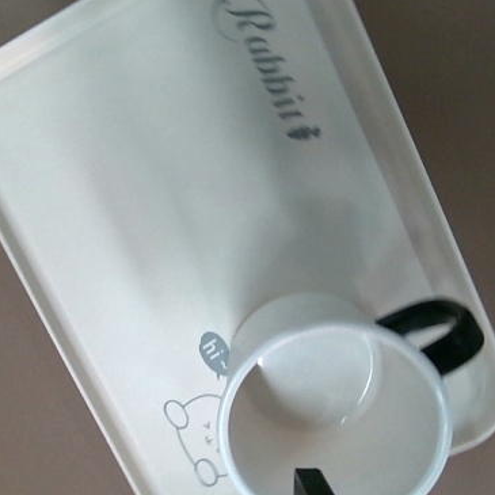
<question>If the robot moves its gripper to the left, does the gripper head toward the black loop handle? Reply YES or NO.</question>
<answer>NO</answer>
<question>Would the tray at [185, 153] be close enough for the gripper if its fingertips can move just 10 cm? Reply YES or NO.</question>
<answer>NO</answer>
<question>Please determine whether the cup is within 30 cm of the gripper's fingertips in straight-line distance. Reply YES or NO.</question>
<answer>YES</answer>
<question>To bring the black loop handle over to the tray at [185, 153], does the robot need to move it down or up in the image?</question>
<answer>Up</answer>
